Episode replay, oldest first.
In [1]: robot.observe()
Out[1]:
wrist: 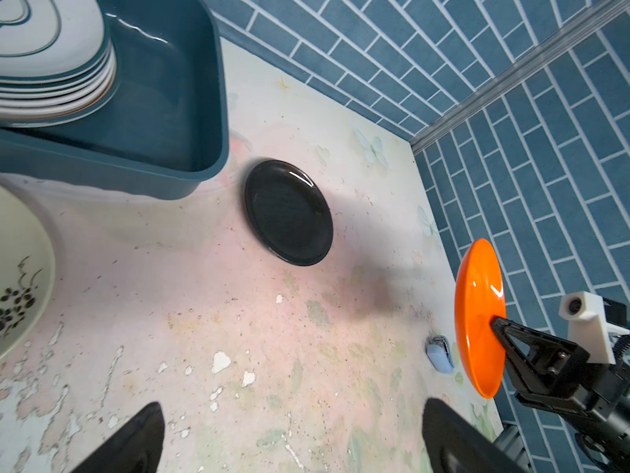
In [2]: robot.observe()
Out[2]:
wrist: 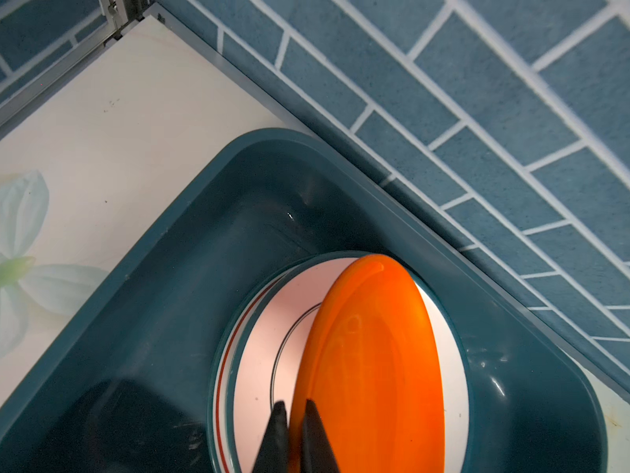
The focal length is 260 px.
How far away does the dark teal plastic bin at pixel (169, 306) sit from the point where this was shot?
18.1 centimetres
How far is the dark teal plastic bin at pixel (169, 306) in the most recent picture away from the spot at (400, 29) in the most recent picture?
24.2 centimetres
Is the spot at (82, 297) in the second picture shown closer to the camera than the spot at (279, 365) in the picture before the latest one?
yes
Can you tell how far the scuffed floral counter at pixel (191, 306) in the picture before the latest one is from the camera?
25.4 centimetres
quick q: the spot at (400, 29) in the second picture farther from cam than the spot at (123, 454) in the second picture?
yes
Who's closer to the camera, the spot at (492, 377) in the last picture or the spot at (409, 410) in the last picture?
the spot at (409, 410) in the last picture
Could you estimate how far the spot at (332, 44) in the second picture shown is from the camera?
22.4 centimetres
